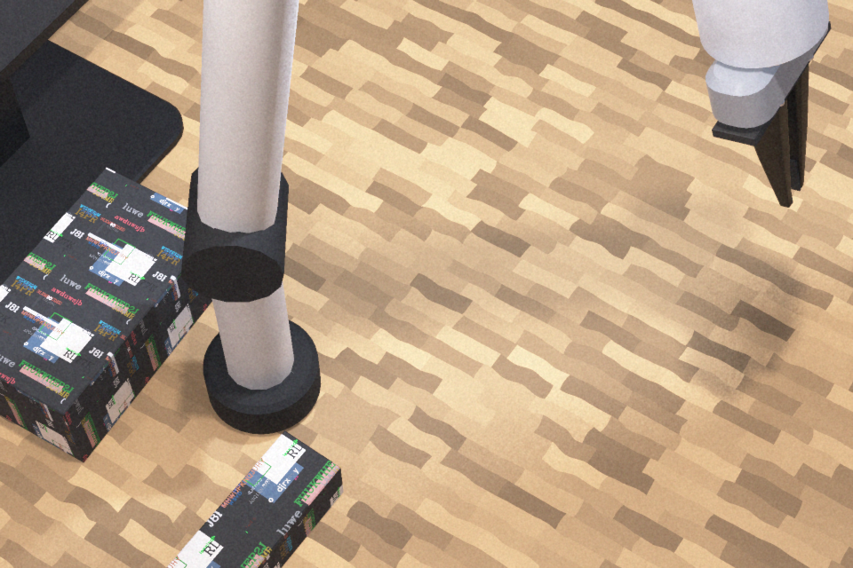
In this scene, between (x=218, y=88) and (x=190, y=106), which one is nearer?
(x=218, y=88)

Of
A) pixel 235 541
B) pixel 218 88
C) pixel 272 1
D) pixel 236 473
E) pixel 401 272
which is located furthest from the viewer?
pixel 401 272

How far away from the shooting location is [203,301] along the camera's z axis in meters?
1.032

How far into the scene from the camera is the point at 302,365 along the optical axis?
0.977 meters

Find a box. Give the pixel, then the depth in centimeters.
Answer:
[94, 313], 96.2 centimeters

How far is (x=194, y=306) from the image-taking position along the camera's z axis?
102.2 centimetres

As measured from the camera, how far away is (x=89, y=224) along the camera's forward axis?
39.39 inches

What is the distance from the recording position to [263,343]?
923 millimetres

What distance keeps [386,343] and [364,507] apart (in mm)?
122

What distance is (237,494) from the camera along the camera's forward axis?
924 millimetres

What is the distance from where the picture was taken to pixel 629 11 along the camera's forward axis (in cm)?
119.5

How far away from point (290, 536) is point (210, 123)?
0.941ft

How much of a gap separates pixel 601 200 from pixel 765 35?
1.279 feet

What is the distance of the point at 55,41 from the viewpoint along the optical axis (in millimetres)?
1179

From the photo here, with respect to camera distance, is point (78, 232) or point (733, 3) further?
point (78, 232)

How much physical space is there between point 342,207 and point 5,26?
262 mm

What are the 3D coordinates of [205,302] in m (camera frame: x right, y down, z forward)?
(-0.151, 0.012, 1.035)

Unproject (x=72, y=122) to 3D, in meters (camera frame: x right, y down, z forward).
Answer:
(-0.263, -0.120, 1.122)
